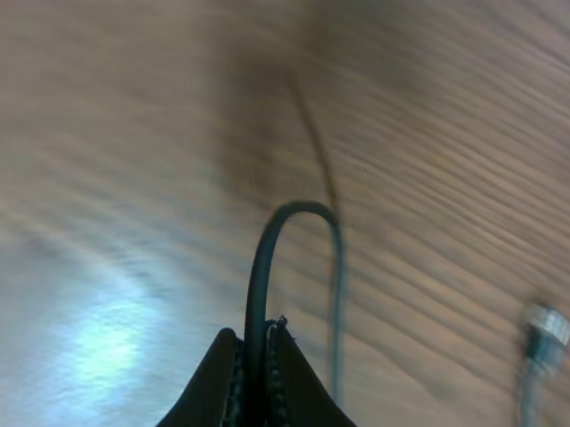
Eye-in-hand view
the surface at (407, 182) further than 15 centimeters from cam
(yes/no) yes
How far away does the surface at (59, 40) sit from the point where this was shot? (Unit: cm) 16.6 centimeters
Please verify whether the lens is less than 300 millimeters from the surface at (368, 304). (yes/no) yes
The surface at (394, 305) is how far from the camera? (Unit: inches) 8.3 inches
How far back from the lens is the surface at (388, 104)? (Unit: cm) 19.7 centimeters
